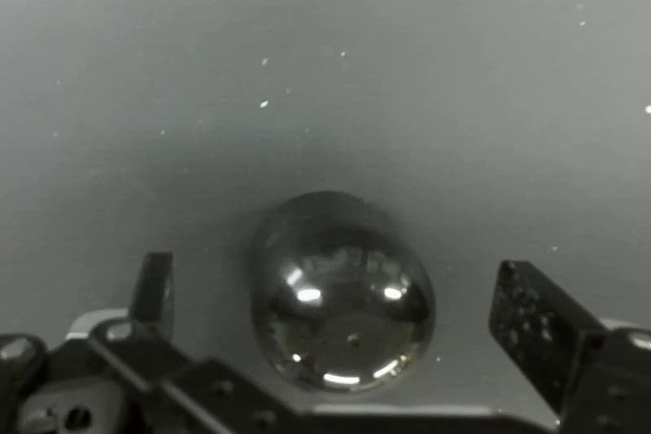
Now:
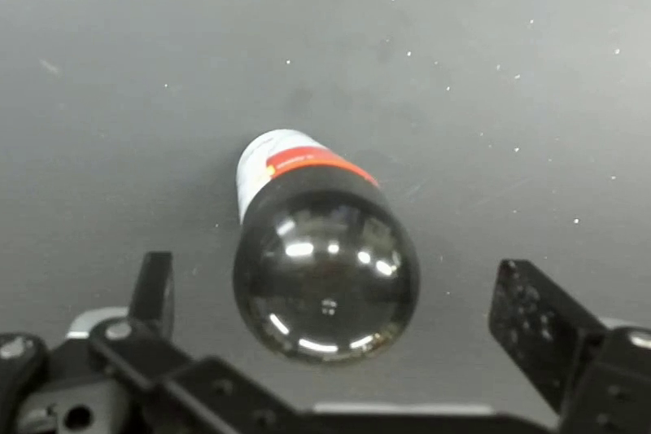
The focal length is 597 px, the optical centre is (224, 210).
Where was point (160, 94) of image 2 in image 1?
hidden
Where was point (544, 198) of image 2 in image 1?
out of view
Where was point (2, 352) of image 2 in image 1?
on the gripper
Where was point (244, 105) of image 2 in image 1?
hidden
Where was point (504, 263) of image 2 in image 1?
on the gripper
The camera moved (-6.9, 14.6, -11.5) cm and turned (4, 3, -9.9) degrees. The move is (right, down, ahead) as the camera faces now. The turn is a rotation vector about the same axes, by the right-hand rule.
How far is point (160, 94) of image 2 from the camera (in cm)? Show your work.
Match in image 1: hidden, so can't triangulate
Estimated depth ~ 32.8 cm
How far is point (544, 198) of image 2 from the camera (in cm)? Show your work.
Match in image 1: out of view, so can't triangulate
Estimated depth ~ 34.0 cm
